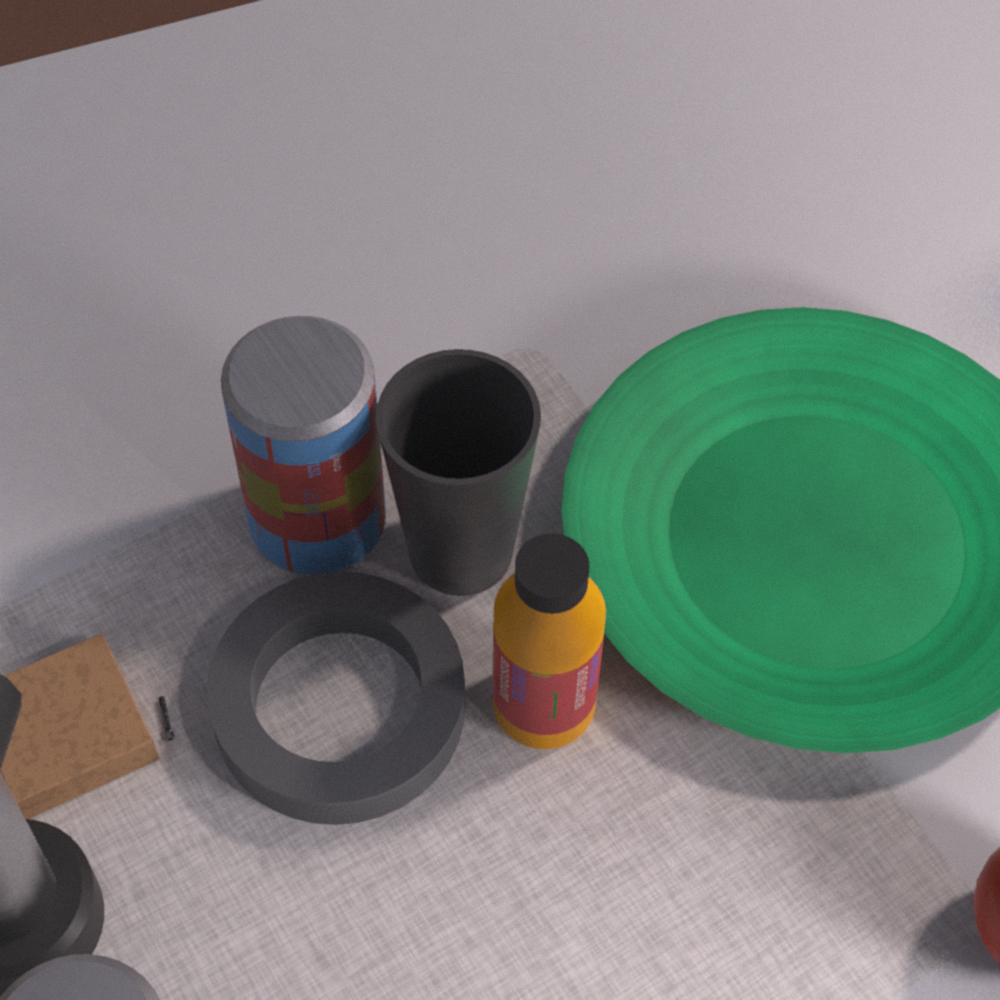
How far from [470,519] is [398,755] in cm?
10.7

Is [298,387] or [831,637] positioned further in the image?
[831,637]

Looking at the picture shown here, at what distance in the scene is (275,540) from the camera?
87.4cm

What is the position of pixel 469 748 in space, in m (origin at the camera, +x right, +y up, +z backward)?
(-0.014, -0.112, -0.851)

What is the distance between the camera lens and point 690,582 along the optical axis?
35.16 inches

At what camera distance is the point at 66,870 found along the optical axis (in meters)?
0.782

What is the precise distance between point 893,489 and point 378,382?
0.261 metres

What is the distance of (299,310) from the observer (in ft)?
3.224

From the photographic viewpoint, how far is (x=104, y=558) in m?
0.902

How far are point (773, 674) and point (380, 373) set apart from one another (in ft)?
0.833

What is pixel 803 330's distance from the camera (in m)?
0.952

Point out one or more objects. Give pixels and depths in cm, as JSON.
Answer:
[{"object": "box", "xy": [73, 728], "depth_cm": 83.2}]

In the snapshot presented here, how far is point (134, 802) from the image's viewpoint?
83.6 cm

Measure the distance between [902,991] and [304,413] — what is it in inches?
13.73

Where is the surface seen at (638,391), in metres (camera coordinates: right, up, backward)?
(0.068, 0.053, -0.931)

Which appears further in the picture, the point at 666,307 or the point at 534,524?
the point at 666,307

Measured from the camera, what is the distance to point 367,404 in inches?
31.88

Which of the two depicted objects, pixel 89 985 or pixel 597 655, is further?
pixel 597 655
